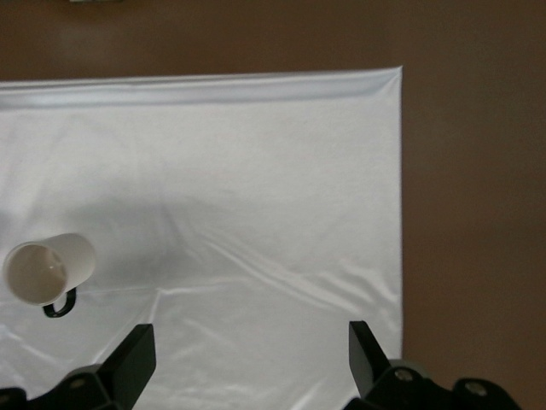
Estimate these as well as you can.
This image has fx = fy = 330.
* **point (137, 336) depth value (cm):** 13.2
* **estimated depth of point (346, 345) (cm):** 47.7
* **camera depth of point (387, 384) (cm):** 9.9
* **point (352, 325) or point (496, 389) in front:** point (496, 389)
